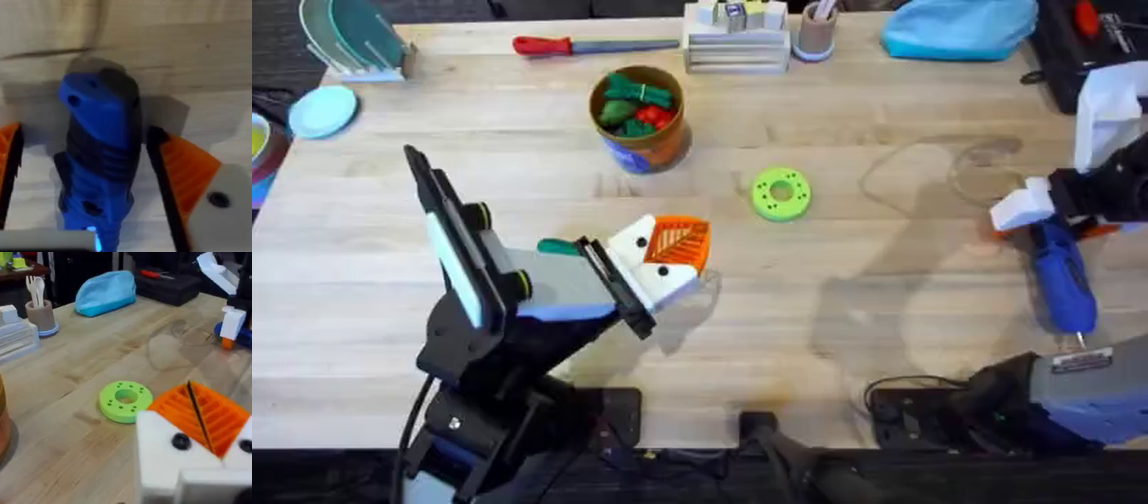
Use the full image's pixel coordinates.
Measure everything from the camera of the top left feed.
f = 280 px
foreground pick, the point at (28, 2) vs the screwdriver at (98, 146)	point at (28, 2)
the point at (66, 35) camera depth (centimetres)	14.8
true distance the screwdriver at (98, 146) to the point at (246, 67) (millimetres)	102
